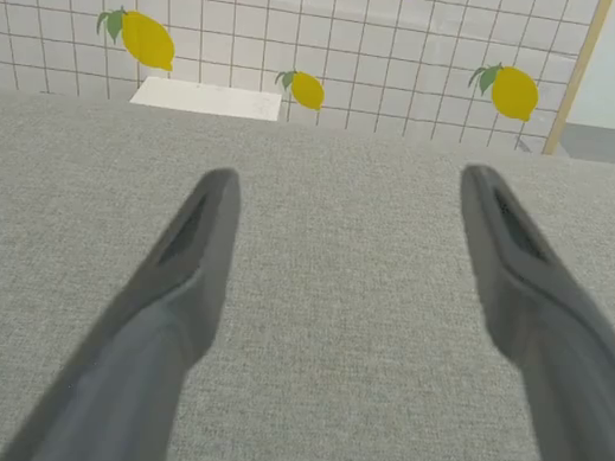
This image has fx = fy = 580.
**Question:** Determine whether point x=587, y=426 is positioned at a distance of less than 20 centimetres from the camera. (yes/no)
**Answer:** yes

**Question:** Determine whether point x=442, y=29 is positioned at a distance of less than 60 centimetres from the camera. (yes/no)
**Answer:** no

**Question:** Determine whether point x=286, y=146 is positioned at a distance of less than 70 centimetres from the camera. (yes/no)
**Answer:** yes

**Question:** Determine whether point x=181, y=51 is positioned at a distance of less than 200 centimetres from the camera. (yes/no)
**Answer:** yes

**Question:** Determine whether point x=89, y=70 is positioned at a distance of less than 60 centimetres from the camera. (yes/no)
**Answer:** no

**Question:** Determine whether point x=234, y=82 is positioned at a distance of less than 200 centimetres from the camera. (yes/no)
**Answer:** yes

